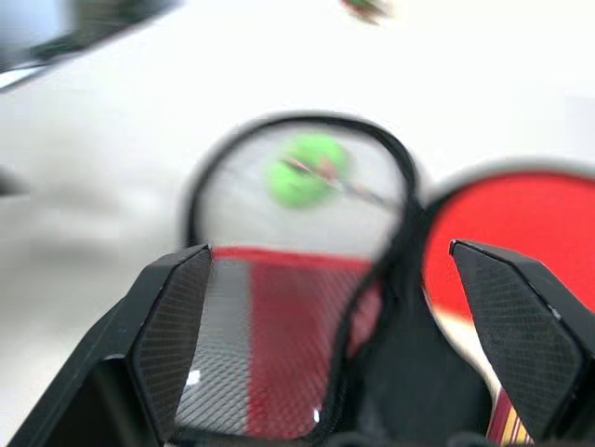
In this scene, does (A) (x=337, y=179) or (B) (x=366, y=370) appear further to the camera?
(A) (x=337, y=179)

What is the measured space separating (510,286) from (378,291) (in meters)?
0.145

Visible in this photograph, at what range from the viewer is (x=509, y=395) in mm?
79

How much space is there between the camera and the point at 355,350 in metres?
0.202

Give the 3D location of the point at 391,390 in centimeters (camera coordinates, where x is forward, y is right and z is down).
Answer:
(18.9, 5.0, 8.7)

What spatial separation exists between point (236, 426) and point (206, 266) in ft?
0.414

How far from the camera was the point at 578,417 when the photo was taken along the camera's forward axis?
0.201 ft

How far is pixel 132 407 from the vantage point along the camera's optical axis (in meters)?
0.061

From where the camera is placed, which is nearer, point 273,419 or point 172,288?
point 172,288

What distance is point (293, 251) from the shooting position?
0.264 meters

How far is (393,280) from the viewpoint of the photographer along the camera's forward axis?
0.225 metres

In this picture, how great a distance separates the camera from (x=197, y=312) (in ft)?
0.299

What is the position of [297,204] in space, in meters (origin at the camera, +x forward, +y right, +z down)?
(0.289, 0.002, -0.015)

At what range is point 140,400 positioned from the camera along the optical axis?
0.061 m

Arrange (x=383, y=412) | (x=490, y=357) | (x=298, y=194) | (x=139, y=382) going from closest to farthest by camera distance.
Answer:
(x=139, y=382) → (x=490, y=357) → (x=383, y=412) → (x=298, y=194)

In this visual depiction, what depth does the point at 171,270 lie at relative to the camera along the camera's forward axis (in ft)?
0.252

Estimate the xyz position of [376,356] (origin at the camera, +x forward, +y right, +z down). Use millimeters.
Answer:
(200, 45, 73)

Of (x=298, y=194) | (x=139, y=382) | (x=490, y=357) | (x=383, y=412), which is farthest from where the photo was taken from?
(x=298, y=194)

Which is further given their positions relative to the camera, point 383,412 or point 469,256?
point 383,412

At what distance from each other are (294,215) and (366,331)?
110 millimetres

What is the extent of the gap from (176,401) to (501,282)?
0.243 ft
